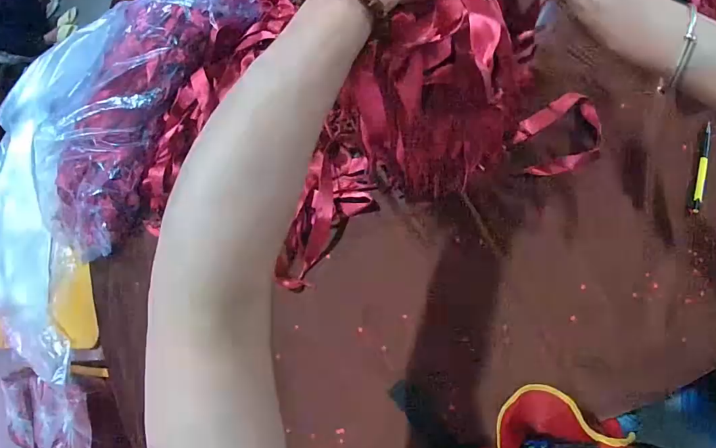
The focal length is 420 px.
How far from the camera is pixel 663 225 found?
1.251ft

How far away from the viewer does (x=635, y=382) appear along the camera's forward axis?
35.3 cm

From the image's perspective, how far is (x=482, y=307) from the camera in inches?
16.62

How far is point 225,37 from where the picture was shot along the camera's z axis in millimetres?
495

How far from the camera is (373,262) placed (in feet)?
2.706

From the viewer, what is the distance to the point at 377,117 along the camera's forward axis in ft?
0.909

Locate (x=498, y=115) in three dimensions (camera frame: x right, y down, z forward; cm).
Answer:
(11.6, -9.4, 33.3)

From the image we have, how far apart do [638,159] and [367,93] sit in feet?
1.131

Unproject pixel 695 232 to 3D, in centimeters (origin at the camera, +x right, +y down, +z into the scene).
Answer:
(38.8, 0.6, 36.7)

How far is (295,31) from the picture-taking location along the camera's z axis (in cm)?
19.8

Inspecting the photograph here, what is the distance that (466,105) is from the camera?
1.046 feet

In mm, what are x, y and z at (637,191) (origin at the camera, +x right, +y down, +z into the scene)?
(314, -40, 395)

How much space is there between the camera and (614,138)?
414 mm
